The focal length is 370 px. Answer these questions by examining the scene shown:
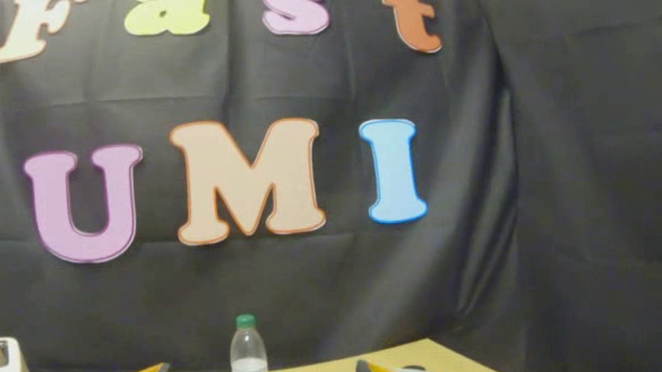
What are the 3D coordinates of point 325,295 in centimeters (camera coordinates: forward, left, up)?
(87.4, 0.9, -30.7)

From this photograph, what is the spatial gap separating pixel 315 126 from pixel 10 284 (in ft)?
2.922

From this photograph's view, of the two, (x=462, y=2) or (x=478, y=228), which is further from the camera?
(x=462, y=2)

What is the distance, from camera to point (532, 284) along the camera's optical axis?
0.898m

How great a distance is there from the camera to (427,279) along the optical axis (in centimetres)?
91.8

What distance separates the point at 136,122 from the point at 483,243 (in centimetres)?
95.3

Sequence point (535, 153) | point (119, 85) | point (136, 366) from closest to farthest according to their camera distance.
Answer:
point (136, 366)
point (119, 85)
point (535, 153)

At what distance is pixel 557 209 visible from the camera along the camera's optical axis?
86.6 centimetres

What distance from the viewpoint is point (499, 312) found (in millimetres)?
929

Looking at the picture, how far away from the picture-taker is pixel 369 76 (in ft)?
3.251

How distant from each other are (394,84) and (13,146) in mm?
1029

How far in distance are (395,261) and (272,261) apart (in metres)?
0.319

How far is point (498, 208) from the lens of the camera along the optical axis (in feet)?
3.171

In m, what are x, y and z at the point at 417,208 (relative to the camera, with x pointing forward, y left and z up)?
(0.969, -0.230, -0.065)

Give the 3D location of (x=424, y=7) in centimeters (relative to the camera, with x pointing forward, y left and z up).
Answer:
(109.5, -34.0, 69.4)

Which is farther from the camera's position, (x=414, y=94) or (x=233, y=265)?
(x=414, y=94)

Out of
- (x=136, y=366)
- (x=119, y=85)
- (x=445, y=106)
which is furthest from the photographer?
(x=445, y=106)

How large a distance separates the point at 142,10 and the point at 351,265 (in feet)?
3.145

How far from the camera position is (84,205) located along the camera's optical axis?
0.711 m

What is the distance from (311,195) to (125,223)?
0.448m

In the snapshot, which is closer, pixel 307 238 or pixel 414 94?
pixel 307 238

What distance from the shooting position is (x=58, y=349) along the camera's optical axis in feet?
2.052

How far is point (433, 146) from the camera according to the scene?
1.008m
